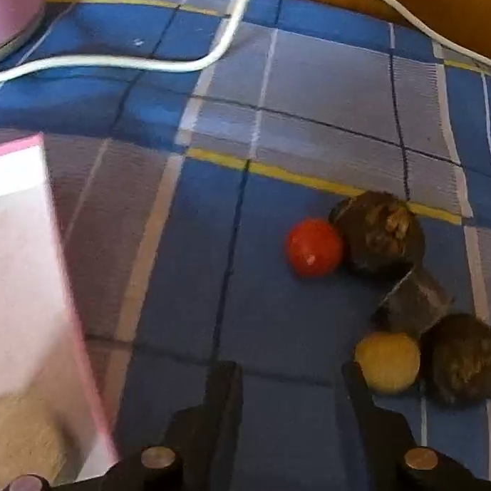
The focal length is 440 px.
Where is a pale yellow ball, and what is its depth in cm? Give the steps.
Pixel: (388, 361)
Endpoints: (355, 363), (420, 363)
Size in the image = 420 - 355 = 65 px
Physical size ≈ 2.7 cm
Depth = focal length × physical size / size in the image = 440 × 2.7 / 65 = 18.3 cm
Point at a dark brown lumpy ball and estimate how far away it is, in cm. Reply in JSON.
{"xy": [378, 235], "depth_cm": 19.9}
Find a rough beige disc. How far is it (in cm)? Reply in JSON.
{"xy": [19, 440], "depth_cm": 11.2}
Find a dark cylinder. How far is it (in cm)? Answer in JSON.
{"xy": [414, 304], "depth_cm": 18.1}
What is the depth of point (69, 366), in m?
0.15
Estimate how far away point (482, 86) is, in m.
0.31
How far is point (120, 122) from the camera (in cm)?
22.4
